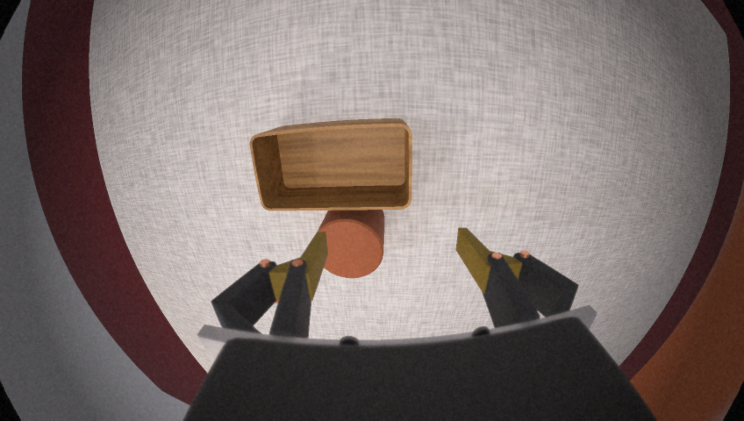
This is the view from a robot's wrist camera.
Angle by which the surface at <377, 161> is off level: 0 deg
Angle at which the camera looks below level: 65 deg
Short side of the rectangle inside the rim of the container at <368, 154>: 5 cm
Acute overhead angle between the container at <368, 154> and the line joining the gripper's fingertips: 1 deg
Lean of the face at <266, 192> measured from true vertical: 0 deg
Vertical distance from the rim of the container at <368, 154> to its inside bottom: 4 cm
